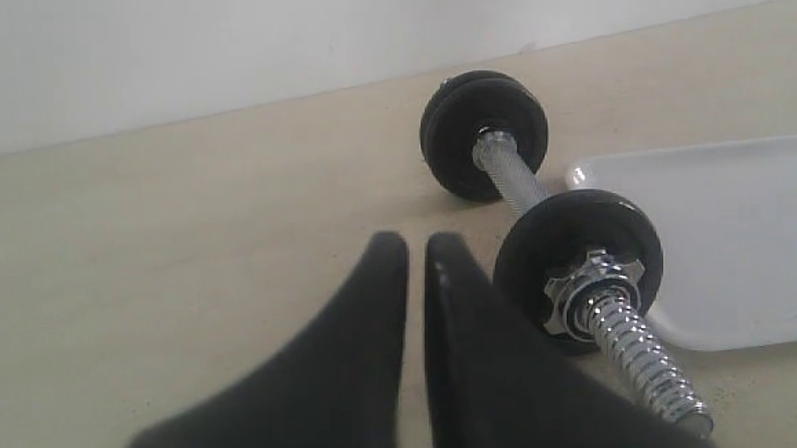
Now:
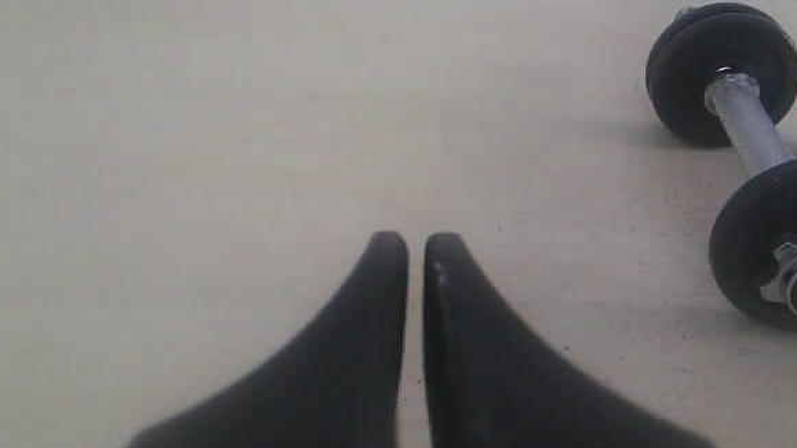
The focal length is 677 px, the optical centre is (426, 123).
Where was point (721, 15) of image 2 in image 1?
[473, 82]
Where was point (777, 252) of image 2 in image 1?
[546, 289]
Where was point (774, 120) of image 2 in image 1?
[532, 169]
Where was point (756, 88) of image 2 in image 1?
[513, 142]
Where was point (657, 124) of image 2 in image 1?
[441, 192]
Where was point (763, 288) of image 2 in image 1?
[546, 324]
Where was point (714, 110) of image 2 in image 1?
[483, 167]
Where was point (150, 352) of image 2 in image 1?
out of view
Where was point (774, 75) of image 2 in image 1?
[526, 128]
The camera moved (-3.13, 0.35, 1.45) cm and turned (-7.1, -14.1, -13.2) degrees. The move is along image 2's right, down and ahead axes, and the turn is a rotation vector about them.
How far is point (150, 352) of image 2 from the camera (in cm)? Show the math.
In image 1: out of view, so can't triangulate
Estimated depth ≈ 32.7 cm
